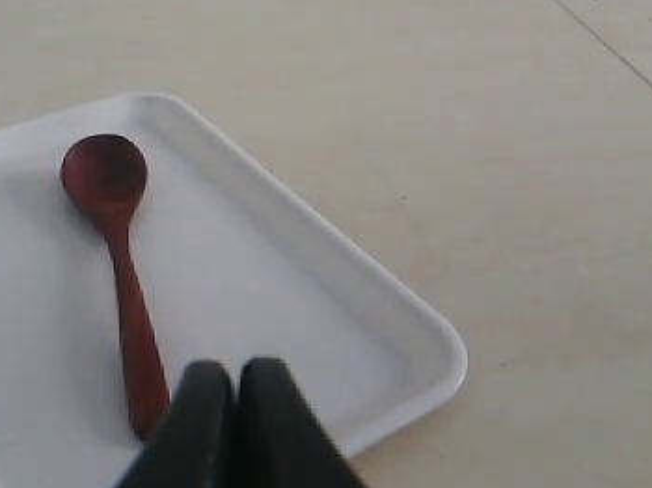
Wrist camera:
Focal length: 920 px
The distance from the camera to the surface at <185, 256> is 41.2cm.
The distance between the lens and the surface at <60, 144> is 47.4cm.
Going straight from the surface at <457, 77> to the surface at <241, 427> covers 49.0cm.
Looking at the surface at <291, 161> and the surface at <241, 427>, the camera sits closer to the surface at <241, 427>.
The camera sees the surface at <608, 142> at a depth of 51.6cm.
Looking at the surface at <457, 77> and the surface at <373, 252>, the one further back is the surface at <457, 77>.
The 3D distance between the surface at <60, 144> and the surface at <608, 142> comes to 29.6cm.
